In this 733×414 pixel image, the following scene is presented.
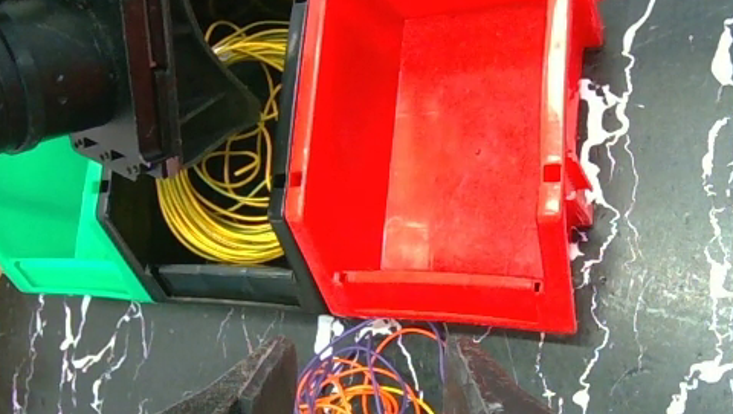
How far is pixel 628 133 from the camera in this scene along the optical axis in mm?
311

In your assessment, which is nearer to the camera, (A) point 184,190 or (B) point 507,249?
(B) point 507,249

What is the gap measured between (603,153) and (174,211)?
225mm

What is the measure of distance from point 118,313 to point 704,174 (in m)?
0.361

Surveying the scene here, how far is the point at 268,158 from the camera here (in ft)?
1.296

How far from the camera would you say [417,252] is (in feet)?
1.127

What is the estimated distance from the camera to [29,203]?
436mm

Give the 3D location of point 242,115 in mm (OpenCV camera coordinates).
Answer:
(-63, -46, 350)

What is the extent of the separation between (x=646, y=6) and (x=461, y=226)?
0.451ft

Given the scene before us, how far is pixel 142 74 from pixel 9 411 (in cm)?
33.5

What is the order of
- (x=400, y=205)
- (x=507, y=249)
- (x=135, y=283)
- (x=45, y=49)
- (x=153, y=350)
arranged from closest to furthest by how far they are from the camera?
(x=45, y=49), (x=507, y=249), (x=400, y=205), (x=135, y=283), (x=153, y=350)

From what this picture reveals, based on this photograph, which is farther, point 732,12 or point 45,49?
point 732,12

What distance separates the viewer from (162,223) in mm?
375

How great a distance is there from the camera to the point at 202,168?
38.4 cm

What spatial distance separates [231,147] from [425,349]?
0.165 metres

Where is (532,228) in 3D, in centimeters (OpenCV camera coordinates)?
(8.1, 1.1, 31.9)

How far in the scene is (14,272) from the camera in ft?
1.416

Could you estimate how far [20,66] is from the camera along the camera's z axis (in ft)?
0.773

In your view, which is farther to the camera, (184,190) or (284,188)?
(184,190)

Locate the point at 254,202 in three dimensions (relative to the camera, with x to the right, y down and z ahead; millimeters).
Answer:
(-63, -2, 378)

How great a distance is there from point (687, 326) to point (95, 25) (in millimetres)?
269

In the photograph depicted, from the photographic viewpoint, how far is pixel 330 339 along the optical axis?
1.187 feet

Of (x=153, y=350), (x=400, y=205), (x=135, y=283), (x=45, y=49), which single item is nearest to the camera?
(x=45, y=49)
